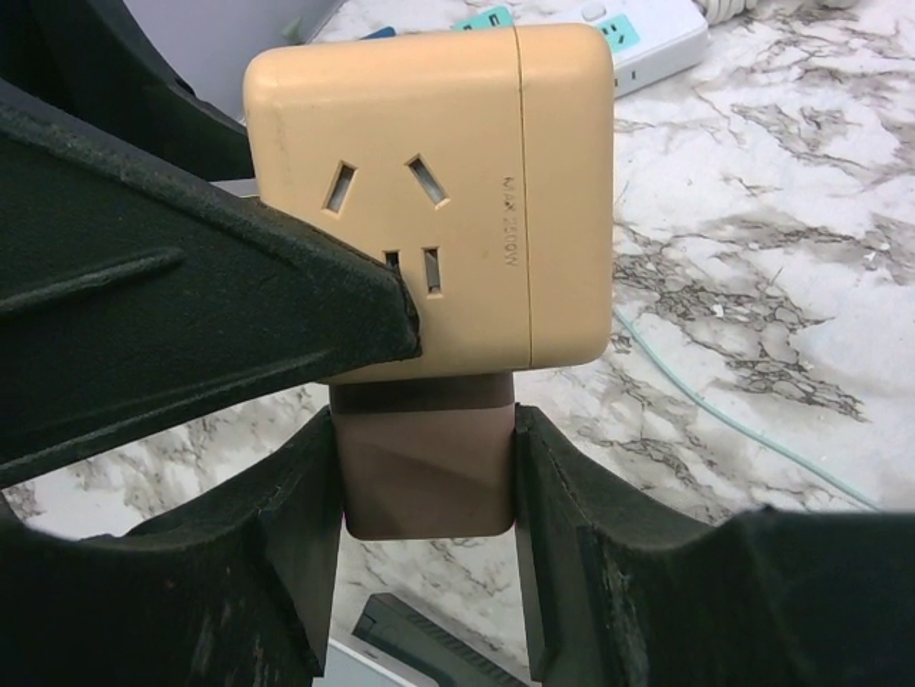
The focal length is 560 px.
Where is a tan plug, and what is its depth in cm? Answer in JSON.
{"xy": [449, 153], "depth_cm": 8.8}
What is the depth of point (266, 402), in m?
0.405
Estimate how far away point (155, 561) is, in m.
0.051
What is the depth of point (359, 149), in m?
0.088
